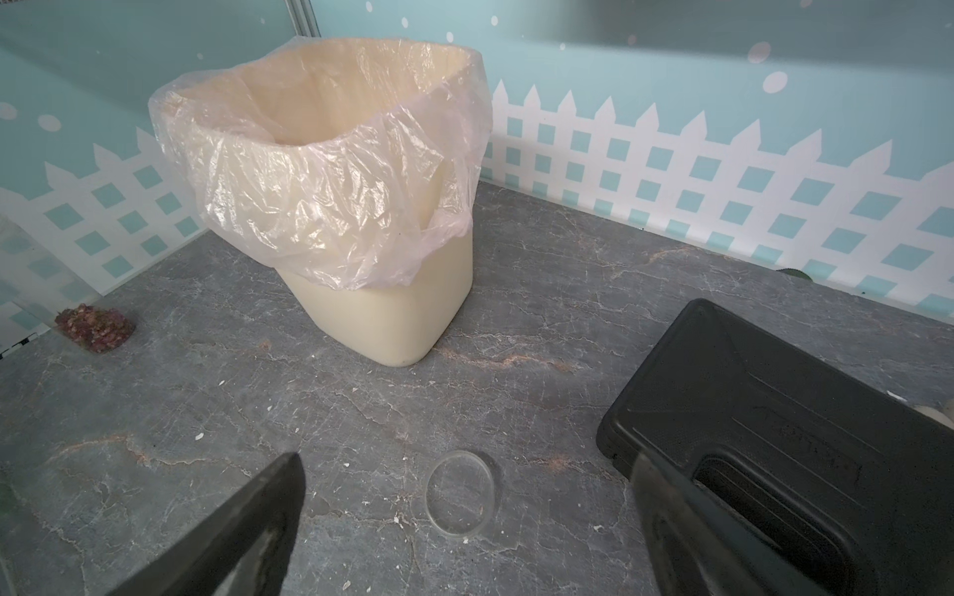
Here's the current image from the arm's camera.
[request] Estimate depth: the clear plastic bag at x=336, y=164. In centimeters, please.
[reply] ~19 cm.
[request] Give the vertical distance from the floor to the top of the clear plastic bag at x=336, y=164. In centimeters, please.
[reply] ~27 cm.
